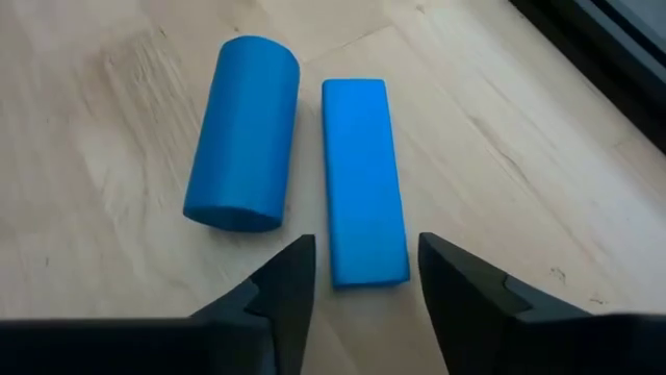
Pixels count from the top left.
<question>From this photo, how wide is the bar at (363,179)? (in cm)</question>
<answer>2.4 cm</answer>
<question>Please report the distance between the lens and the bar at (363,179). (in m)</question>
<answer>0.113 m</answer>
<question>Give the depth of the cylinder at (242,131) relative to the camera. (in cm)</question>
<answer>10.2 cm</answer>
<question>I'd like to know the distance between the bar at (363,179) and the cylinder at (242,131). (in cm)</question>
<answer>4.2 cm</answer>
